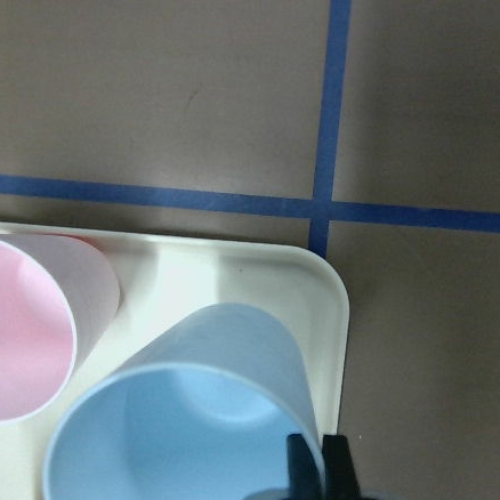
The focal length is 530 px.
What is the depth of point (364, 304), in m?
0.286
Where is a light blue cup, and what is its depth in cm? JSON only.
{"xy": [180, 434], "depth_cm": 19.8}
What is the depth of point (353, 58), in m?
0.262
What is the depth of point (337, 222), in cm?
27.8
